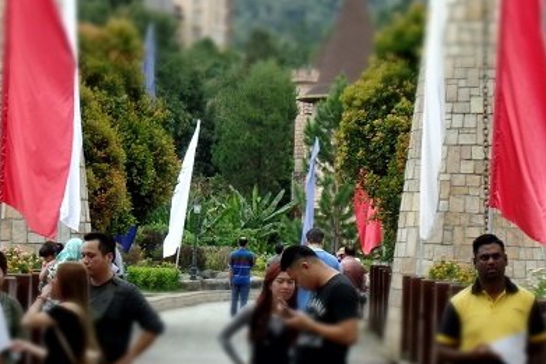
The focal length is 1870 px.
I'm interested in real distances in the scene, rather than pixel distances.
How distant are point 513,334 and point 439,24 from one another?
288cm

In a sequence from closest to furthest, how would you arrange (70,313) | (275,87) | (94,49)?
(70,313), (94,49), (275,87)

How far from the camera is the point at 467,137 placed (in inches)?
559

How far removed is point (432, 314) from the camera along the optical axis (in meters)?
11.1

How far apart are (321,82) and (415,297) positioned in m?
1.52

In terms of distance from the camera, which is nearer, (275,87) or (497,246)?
(497,246)

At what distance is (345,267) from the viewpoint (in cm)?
1040

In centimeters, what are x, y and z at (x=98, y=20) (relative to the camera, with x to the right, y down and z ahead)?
(-94, -87, 1008)

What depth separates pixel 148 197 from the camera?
40.7ft

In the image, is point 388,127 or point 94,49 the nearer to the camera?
point 94,49

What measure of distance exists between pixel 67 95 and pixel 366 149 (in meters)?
3.14

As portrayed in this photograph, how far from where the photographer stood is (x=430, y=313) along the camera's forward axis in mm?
11150

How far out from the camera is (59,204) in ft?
34.5

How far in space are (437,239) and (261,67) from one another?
345cm

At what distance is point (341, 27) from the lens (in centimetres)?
1087

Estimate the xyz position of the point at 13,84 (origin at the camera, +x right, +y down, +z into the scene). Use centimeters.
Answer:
(-138, -52, 992)

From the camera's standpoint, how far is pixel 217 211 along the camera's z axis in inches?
461

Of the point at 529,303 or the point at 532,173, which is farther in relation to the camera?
the point at 532,173

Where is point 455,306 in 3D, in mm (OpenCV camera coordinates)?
(760, 516, 7779)

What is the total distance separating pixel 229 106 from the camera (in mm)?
11703

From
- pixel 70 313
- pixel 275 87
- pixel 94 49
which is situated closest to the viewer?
pixel 70 313

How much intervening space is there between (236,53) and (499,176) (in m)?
1.93

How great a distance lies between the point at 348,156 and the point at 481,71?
1030 millimetres
